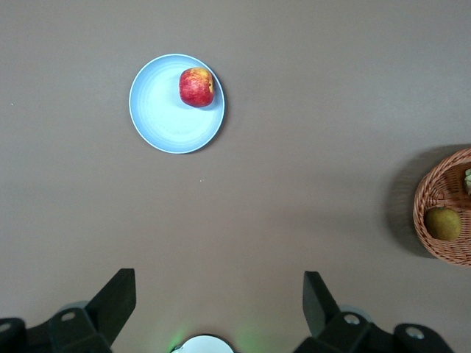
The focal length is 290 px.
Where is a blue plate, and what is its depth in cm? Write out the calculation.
Pixel: (174, 126)
Edges: (176, 54), (176, 153)
Size in pixels = 153 - 54 = 99 px
True size ≈ 20.0 cm
Depth = focal length * true size / size in pixels = 290 * 20.0 / 99 = 58.6 cm
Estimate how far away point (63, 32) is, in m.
0.595
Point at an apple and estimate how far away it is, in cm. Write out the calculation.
Pixel: (195, 86)
Edges: (196, 67), (196, 107)
Size in pixels = 107 - 67 = 40 px
True size ≈ 7.3 cm
Depth = focal length * true size / size in pixels = 290 * 7.3 / 40 = 52.9 cm
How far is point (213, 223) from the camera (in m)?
0.650
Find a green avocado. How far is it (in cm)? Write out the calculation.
Pixel: (442, 220)
Edges: (443, 207), (443, 240)
Size in pixels = 240 - 207 = 33 px
True size ≈ 6.5 cm
Depth = focal length * true size / size in pixels = 290 * 6.5 / 33 = 57.1 cm
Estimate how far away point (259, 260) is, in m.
0.659
